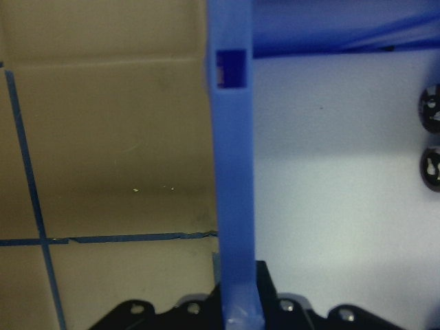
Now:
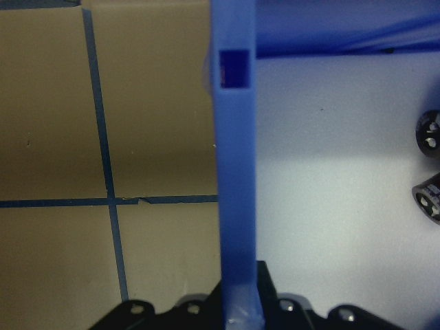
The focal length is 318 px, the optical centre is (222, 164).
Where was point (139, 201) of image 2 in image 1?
[69, 241]
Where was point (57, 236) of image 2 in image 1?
out of view
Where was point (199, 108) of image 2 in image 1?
[119, 155]
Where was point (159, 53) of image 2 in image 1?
[78, 106]
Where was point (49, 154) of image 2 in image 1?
out of view
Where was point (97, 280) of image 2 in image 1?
[36, 314]
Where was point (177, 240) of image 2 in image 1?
[108, 276]
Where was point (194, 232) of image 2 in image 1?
[124, 269]
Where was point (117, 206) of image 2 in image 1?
[49, 246]
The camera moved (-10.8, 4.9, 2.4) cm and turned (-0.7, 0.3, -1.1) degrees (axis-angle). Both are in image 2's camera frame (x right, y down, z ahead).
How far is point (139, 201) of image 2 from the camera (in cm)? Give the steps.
Match in image 1: (69, 241)
Lens distortion: small
Corrected for the turn = (69, 241) rotated by (0.7, -0.3, 1.1) degrees = (66, 234)
Shift in x = 66 - 139 = -73 px
Pixels from centre = 66 - 222 = -156 px
Depth = (focal length · move right - pixels from centre · move ahead) / shift = (318 · (-10.8) - (-156) · 2.4) / (-73) = (-3434.4 - (-374.4)) / (-73) = -3060 / (-73) = 41.9 cm
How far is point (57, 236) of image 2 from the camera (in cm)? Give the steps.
Match in image 1: out of view, so can't triangulate
Depth ≈ 43.6 cm
